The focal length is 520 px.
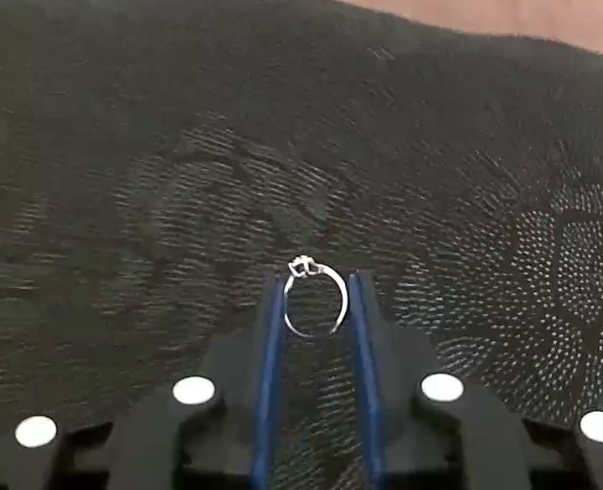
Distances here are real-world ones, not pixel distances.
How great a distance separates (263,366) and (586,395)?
5.00 inches

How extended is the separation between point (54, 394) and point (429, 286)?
0.140 meters

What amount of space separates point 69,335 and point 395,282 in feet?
0.397

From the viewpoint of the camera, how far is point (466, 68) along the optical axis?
0.233 meters

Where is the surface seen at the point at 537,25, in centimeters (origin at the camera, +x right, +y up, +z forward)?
(49.2, 44.2, 91.2)

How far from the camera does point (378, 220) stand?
19.4 cm

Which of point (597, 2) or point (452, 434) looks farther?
point (597, 2)

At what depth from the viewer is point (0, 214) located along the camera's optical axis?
0.659 ft

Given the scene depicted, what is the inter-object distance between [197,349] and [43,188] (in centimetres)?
10.4

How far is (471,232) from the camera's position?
0.189m

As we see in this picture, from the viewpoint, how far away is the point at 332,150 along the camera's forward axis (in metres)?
0.211

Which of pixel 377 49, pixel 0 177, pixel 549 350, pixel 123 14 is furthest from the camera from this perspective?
pixel 123 14

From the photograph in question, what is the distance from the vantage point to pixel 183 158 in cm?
21.1

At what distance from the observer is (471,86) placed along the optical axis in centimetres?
22.7

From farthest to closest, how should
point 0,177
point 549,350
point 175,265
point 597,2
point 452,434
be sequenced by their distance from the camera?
point 597,2 → point 0,177 → point 175,265 → point 549,350 → point 452,434

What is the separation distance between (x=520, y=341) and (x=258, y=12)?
0.212 m

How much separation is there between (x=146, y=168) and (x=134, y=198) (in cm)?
1.5

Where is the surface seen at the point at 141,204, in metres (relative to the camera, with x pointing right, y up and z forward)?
(-0.065, 0.015, 0.201)

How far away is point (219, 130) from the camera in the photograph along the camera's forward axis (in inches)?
8.58

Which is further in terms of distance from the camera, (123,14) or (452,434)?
(123,14)

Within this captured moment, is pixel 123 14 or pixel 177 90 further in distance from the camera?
pixel 123 14

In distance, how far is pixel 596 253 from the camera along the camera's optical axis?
18.2cm

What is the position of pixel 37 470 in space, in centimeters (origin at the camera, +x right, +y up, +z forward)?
(-3.8, -3.4, 6.3)
